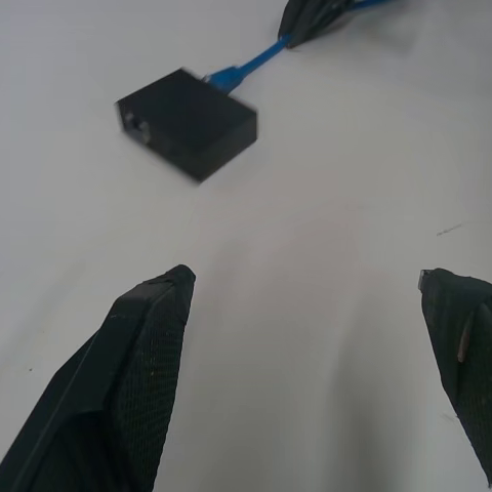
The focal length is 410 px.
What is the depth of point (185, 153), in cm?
21.9
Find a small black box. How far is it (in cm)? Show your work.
Location: (173, 122)
Opposite edges: (142, 89), (237, 153)
Apparent span = sqrt((237 - 142)^2 + (153 - 89)^2) = 115 px
Actual span: about 6.9 cm
Depth = focal length * actual span / apparent span = 410 * 6.9 / 115 = 24.6 cm
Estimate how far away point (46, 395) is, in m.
0.062
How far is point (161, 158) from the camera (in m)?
0.239
